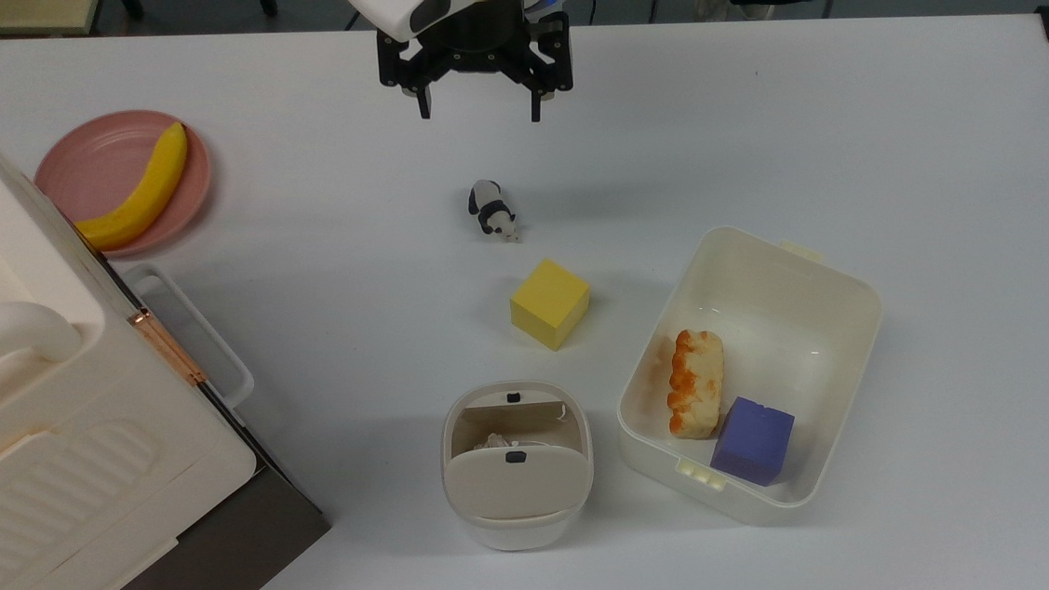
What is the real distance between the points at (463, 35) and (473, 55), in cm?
5.6
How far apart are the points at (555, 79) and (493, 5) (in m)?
0.11
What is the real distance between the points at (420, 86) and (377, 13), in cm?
15.7
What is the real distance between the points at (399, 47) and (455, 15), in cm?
8.3
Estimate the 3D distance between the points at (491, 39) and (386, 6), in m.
0.10
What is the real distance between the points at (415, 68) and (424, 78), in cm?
2.3
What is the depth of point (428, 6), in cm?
51.1
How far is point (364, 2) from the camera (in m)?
0.51
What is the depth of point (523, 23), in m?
0.61
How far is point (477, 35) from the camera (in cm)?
57.4
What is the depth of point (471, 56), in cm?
63.0
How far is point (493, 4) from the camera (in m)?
0.55
